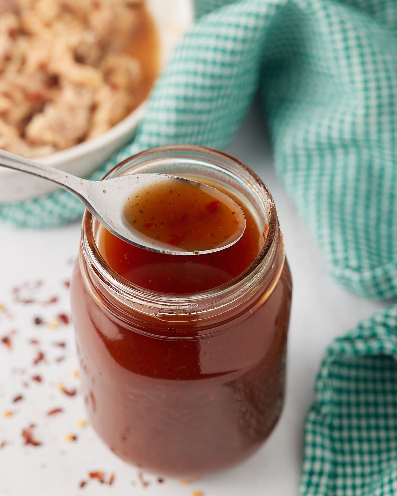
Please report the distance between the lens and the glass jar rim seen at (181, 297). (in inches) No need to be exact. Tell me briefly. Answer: The glass jar rim seen at (181, 297) is at a depth of 13 inches.
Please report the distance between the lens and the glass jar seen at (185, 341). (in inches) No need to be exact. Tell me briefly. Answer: The glass jar seen at (185, 341) is at a depth of 13 inches.
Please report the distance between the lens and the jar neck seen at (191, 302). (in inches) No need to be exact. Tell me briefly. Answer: The jar neck seen at (191, 302) is at a depth of 13 inches.
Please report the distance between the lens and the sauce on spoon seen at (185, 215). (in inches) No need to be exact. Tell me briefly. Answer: The sauce on spoon seen at (185, 215) is at a depth of 14 inches.
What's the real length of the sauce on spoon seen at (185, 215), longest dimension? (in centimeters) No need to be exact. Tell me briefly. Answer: The estimated length of the sauce on spoon seen at (185, 215) is 4 centimeters.
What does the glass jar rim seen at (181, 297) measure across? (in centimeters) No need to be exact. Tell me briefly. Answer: Measured across, the glass jar rim seen at (181, 297) comes to 7 centimeters.
